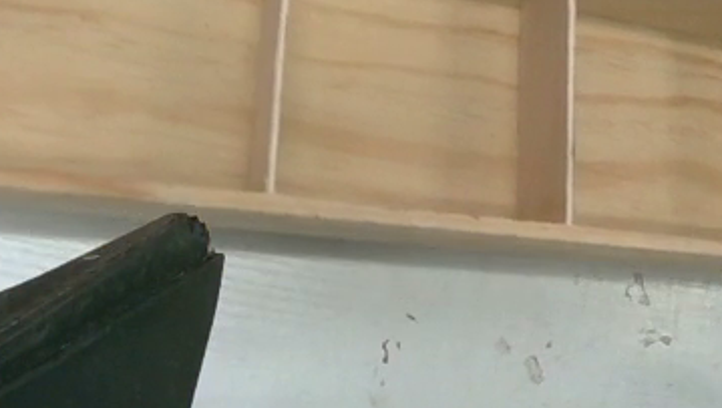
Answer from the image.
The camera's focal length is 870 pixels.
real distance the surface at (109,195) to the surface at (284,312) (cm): 8.1
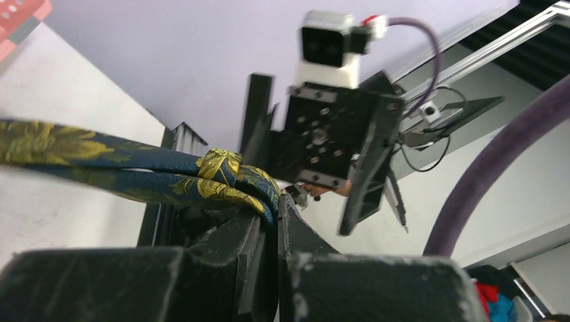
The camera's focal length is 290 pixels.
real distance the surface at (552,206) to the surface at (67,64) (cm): 311.4
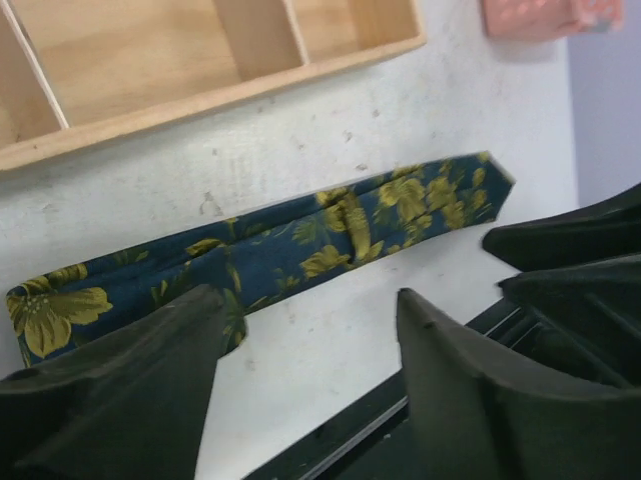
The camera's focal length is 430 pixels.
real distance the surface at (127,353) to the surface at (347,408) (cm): 23.2
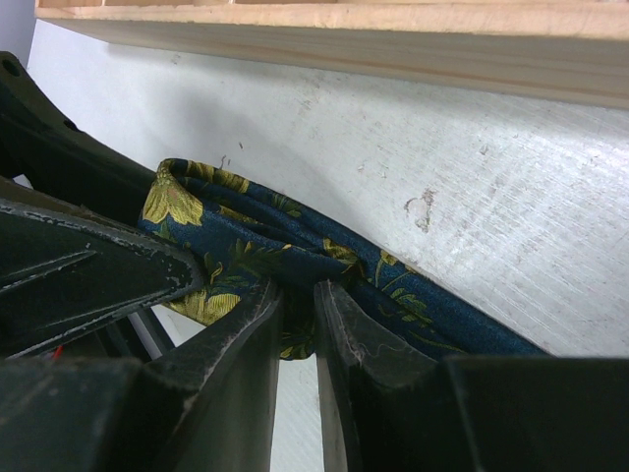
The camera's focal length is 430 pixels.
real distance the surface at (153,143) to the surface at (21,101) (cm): 10.2
